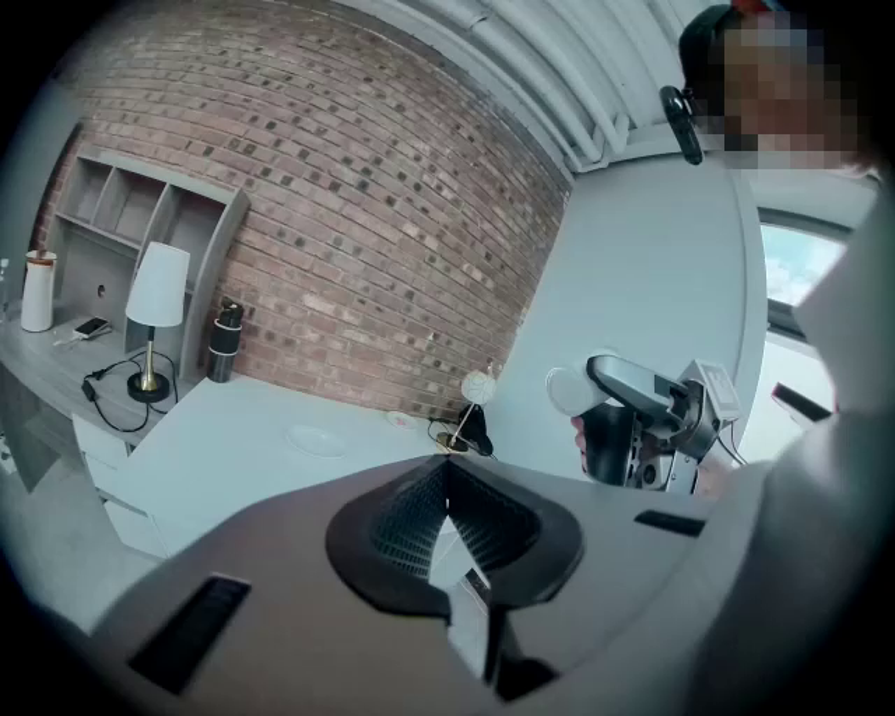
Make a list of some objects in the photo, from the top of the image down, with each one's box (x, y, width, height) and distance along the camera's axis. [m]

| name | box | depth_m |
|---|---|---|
| small white desk lamp | [448, 366, 48, 83] | 0.754 |
| white plate | [386, 411, 31, 20] | 0.898 |
| white plate | [287, 425, 60, 34] | 0.523 |

